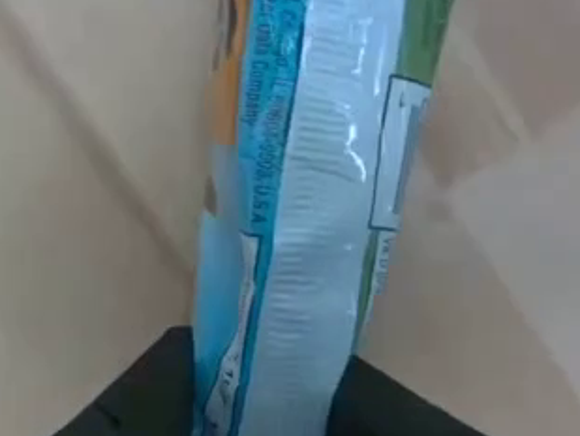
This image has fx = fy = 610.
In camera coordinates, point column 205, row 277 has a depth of 8 centimeters.
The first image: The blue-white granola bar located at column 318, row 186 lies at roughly 7 centimeters from the camera.
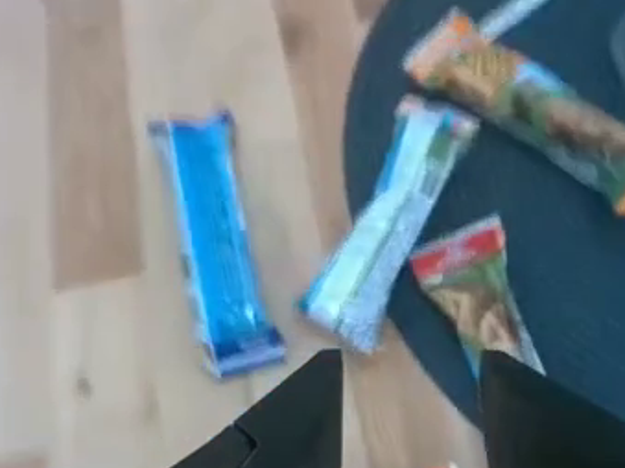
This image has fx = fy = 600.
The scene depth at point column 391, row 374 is 26 centimeters.
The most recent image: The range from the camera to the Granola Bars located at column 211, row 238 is 28 centimeters.
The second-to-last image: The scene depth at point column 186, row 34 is 10 centimeters.
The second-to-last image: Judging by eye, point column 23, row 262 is 10 centimeters from the camera.
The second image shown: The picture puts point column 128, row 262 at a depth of 30 centimeters.
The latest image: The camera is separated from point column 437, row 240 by 27 centimeters.
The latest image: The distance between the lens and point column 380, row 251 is 25 centimeters.
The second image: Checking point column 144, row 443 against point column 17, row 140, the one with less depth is point column 144, row 443.
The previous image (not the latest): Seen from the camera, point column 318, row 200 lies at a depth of 7 centimeters.
